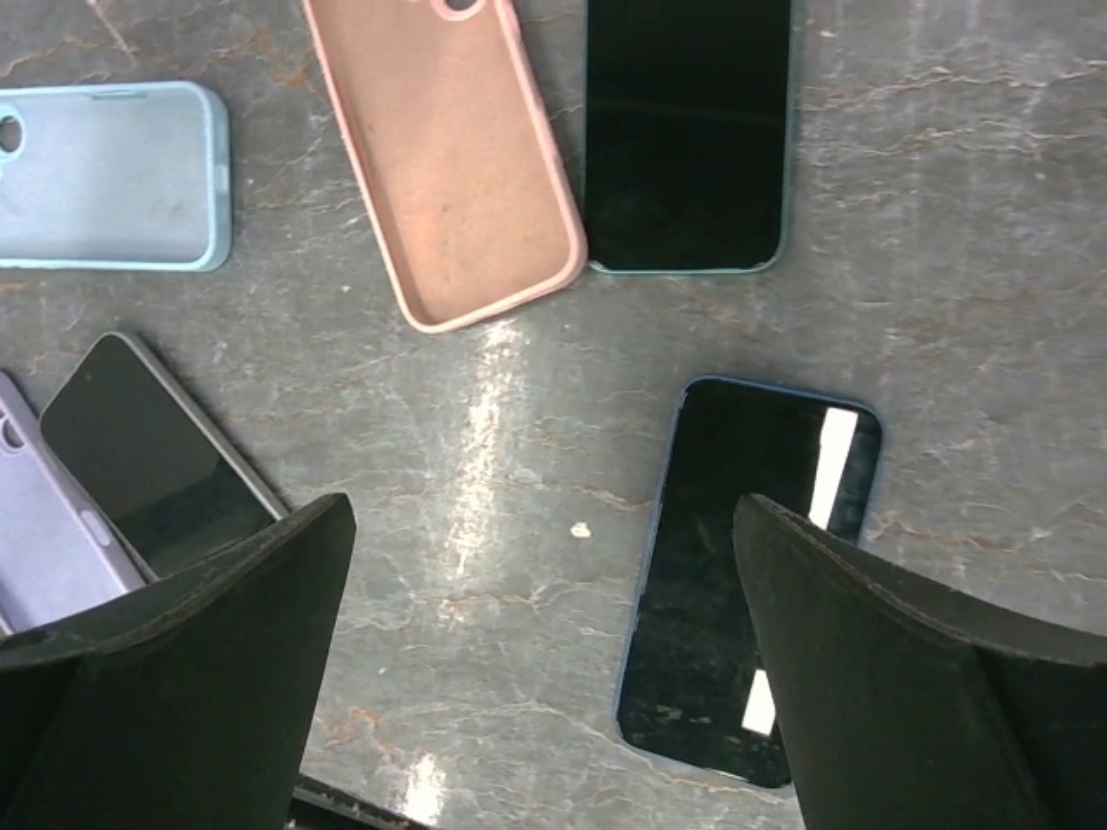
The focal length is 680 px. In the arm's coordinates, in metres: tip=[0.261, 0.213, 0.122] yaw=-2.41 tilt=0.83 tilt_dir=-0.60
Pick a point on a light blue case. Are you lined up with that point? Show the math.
Light blue case: at (113, 168)
Where the gripper would land if it went straight down: (617, 452)
Gap right in the image ≈ -0.225 m
Gap up in the image ≈ 0.123 m
Image right, in the arm's axes = (cos(yaw), sin(yaw)) = (cos(-2.41), sin(-2.41)) = (-0.744, -0.668)
Image up, in the arm's axes = (-sin(yaw), cos(yaw)) = (0.668, -0.744)
Move = gap right · image right + gap up · image up = -0.225 · (-0.744, -0.668) + 0.123 · (0.668, -0.744) = (0.250, 0.059) m
Goal = tip + move = (0.261, 0.213) + (0.250, 0.059) = (0.511, 0.272) m
Distance to move = √(0.250² + 0.059²) = 0.257 m
Lined up (within 0.02 m)? 0.257 ≥ 0.02, so no
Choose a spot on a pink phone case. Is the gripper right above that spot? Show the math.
Pink phone case: at (455, 156)
Where the gripper would land if it went straight down: (617, 452)
Gap right in the image ≈ -0.062 m
Gap up in the image ≈ 0.113 m
Image right, in the arm's axes = (cos(yaw), sin(yaw)) = (cos(-2.41), sin(-2.41)) = (-0.744, -0.668)
Image up, in the arm's axes = (-sin(yaw), cos(yaw)) = (0.668, -0.744)
Move = gap right · image right + gap up · image up = -0.062 · (-0.744, -0.668) + 0.113 · (0.668, -0.744) = (0.122, -0.043) m
Goal = tip + move = (0.261, 0.213) + (0.122, -0.043) = (0.383, 0.170) m
Distance to move = √(0.122² + (-0.043)²) = 0.129 m
Lined up (within 0.02 m)? 0.129 ≥ 0.02, so no
